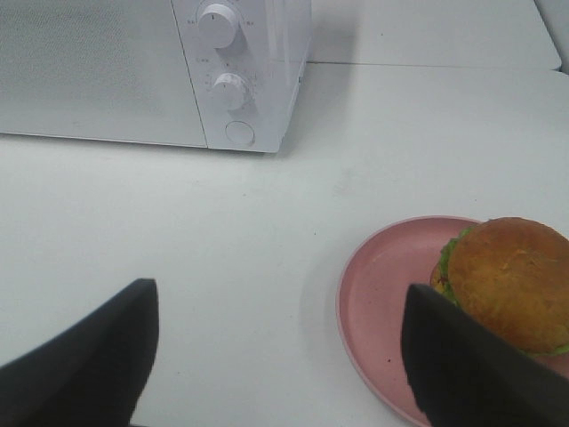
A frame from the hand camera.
fingertip-to-burger at pixel [511, 283] distance	255 millimeters
the round pink plate at pixel [382, 303] L/R of the fingertips	Right
viewer distance to the round pink plate at pixel [382, 303]	409 millimeters
